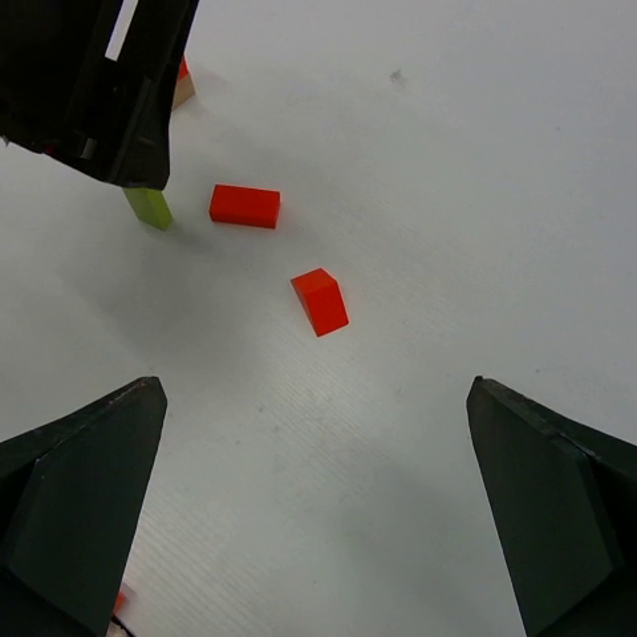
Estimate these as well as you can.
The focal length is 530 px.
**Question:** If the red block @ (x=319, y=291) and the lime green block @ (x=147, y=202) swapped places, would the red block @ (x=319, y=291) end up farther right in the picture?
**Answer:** No.

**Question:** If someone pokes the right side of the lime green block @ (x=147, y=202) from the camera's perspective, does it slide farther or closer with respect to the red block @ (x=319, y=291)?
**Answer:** Farther.

